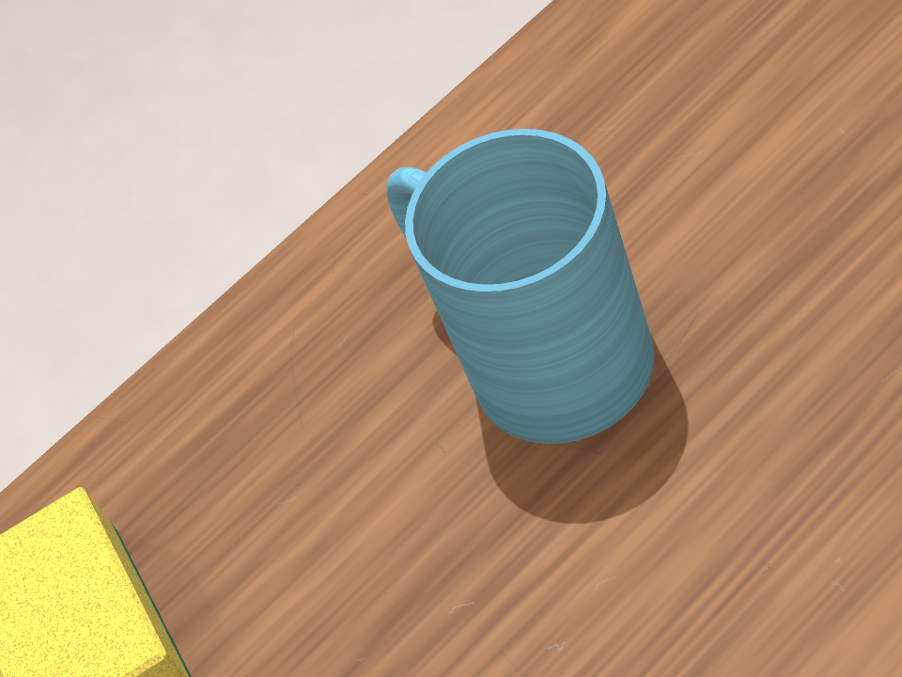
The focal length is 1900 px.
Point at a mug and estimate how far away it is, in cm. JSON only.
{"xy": [548, 323], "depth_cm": 67.3}
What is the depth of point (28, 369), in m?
1.92
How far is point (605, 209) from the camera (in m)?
0.67
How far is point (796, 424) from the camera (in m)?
0.71
